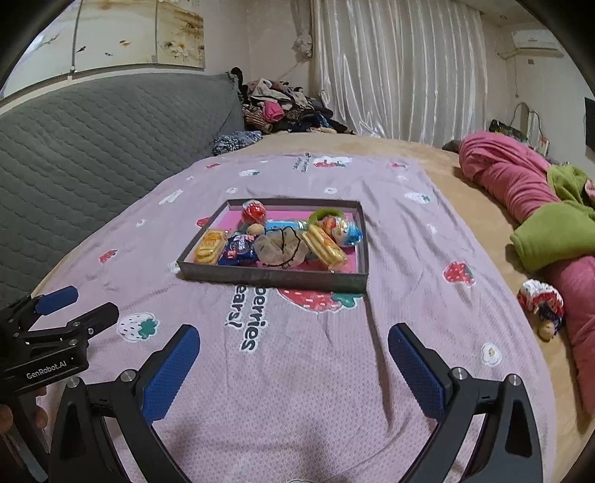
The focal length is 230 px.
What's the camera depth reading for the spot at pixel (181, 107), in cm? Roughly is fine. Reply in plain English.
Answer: About 90 cm.
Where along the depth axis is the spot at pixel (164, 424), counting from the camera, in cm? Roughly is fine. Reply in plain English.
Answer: Its depth is about 16 cm.
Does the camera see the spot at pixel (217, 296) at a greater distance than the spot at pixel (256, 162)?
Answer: No.
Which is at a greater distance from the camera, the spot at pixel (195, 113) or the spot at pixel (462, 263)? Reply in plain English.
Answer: I'd go with the spot at pixel (195, 113).
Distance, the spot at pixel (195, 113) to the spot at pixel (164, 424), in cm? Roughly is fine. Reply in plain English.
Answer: It's about 139 cm.
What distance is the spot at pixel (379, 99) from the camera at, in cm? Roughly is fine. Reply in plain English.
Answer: The camera is 190 cm from the spot at pixel (379, 99).
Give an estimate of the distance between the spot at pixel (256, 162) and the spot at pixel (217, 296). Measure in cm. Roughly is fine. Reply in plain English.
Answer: approx 66 cm
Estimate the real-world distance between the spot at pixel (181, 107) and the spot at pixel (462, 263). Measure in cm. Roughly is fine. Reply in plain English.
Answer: Roughly 134 cm in a straight line.
